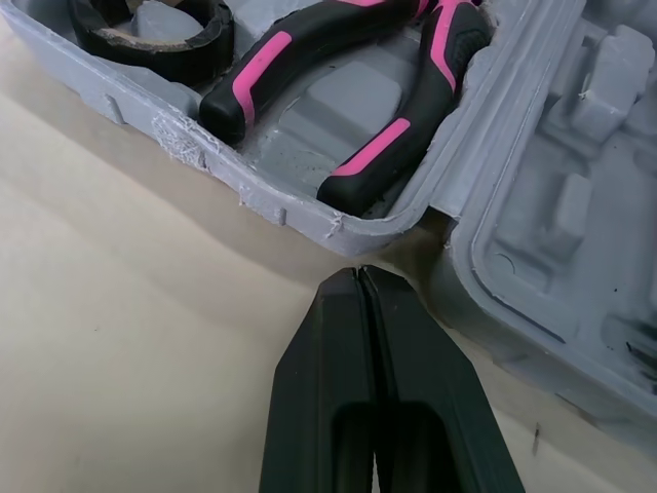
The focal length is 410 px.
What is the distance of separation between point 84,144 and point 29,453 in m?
0.08

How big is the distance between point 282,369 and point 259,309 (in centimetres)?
3.4

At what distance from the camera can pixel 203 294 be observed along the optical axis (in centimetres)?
10.0

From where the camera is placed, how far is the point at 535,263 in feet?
0.35

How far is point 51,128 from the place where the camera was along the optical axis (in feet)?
0.38

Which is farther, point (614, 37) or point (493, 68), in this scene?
point (614, 37)

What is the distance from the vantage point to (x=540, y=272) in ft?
0.35

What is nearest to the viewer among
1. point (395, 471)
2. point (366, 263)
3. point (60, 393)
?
point (395, 471)

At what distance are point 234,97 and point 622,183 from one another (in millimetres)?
123

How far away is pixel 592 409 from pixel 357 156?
0.260 feet

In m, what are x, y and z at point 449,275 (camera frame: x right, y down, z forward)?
(0.027, 0.006, 0.087)

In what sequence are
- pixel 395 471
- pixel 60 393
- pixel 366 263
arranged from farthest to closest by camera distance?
pixel 366 263
pixel 60 393
pixel 395 471

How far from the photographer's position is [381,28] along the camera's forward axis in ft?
0.44

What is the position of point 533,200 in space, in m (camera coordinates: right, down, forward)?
(0.060, -0.013, 0.115)

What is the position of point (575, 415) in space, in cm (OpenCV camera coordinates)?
(6.3, 4.2, 10.0)

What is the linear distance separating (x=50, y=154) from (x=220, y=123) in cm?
5.1

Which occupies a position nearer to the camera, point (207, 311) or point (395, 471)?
point (395, 471)

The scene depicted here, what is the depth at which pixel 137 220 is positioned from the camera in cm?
10.6

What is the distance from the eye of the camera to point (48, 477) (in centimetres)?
7.8

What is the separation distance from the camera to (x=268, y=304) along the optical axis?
0.10 m

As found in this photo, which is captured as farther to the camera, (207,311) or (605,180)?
(605,180)

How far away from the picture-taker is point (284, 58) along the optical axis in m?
0.11

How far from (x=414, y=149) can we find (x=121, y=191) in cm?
7.9
